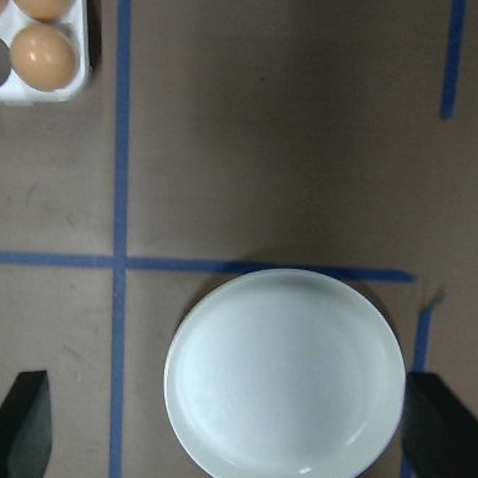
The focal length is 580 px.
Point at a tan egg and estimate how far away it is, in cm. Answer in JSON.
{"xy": [42, 54], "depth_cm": 37.0}
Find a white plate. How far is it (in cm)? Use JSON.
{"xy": [283, 381], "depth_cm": 45.7}
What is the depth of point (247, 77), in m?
0.422
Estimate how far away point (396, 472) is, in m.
0.471
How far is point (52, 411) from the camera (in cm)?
47.2
